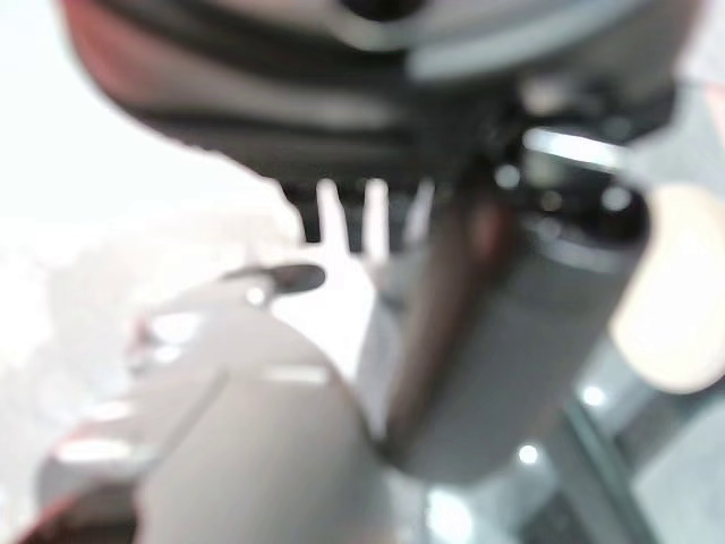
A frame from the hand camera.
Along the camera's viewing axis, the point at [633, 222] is 0.051 m out.
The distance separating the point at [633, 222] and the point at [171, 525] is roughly 0.121 m.
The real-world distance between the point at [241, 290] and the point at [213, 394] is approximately 0.185 m.
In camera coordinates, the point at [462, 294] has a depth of 0.060 m.
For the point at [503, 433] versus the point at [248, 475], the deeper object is the point at [248, 475].
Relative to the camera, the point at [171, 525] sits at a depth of 0.088 m.
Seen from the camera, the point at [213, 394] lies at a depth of 0.126 m.
